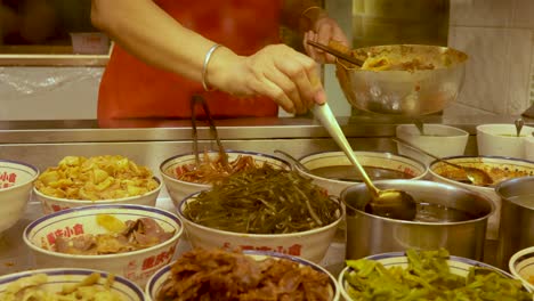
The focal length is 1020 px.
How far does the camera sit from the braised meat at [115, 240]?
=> about 1.34 m
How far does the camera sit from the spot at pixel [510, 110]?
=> about 2.13 m
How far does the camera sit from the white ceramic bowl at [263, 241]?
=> about 1.31 m
